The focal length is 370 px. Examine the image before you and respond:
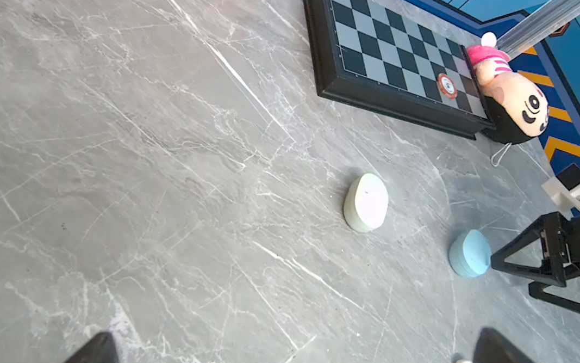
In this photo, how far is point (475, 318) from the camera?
0.43 m

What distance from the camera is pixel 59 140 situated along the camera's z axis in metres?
0.27

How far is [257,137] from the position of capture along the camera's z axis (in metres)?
0.36

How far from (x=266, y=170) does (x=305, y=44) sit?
18.5 centimetres

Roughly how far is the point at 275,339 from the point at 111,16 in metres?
0.30

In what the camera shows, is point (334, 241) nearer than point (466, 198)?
Yes

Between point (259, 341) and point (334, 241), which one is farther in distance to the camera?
point (334, 241)

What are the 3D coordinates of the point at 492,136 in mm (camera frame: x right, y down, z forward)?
(338, -71, 599)

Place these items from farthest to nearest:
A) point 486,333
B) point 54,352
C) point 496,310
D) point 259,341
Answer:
point 496,310 → point 259,341 → point 54,352 → point 486,333

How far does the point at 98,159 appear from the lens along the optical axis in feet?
0.91

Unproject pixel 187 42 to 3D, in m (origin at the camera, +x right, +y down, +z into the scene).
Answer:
(-0.103, -0.131, 0.357)

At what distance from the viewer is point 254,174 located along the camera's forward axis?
1.131 ft

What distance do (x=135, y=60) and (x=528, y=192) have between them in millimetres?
630

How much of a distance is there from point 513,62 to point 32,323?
0.98m

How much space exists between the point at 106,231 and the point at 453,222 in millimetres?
403

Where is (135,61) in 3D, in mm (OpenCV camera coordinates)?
(-138, -101, 321)

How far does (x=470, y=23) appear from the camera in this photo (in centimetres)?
77.7

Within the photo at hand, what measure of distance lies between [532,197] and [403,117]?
0.999 ft

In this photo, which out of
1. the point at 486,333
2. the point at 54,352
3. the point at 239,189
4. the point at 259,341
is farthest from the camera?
the point at 239,189

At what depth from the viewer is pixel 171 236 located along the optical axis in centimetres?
28.7

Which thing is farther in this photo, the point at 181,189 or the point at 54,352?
the point at 181,189

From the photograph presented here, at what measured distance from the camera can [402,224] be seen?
1.398 feet

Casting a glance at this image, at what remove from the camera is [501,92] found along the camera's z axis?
552 millimetres
